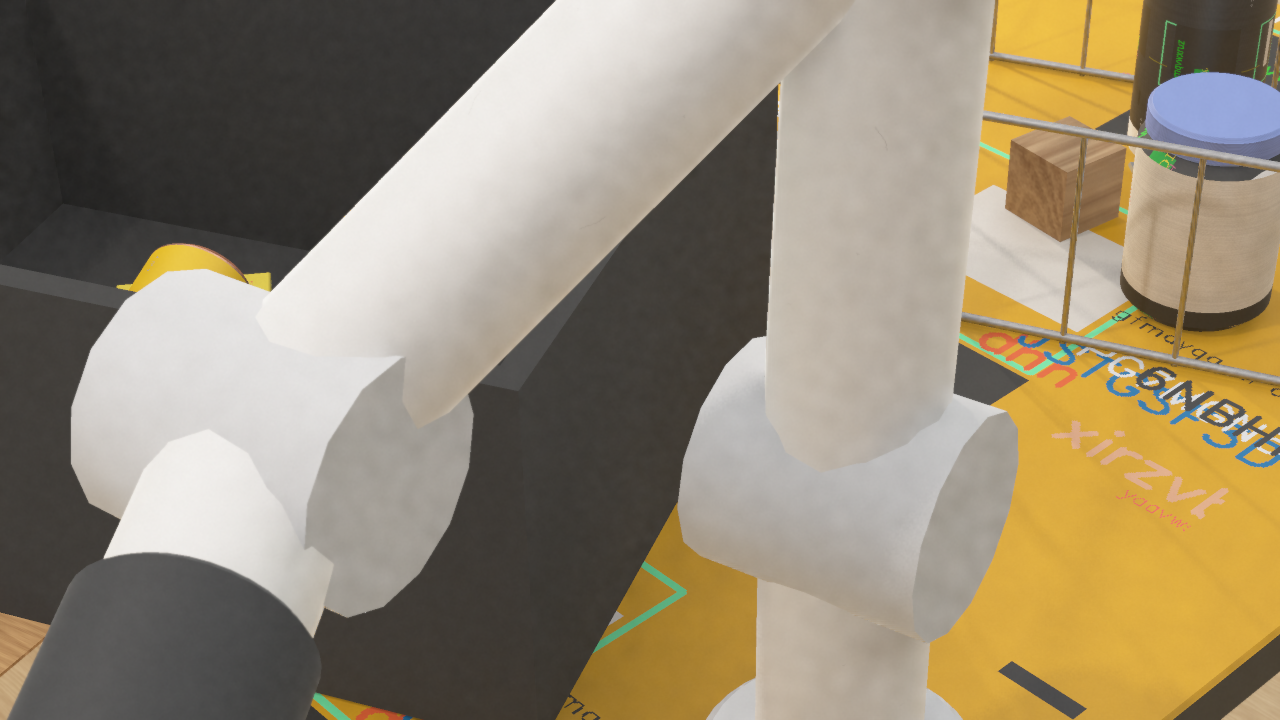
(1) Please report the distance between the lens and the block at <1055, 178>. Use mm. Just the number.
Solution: 1169
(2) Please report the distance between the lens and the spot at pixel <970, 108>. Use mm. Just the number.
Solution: 676
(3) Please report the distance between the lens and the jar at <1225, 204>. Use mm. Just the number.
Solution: 1068
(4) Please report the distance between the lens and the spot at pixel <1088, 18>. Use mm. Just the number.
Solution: 1306
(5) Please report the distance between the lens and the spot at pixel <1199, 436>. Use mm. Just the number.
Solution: 1049
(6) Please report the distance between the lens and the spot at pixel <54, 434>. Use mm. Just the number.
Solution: 888
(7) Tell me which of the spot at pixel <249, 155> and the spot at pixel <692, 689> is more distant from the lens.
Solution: spot at pixel <249, 155>
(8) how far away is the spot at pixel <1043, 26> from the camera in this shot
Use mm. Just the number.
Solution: 1379
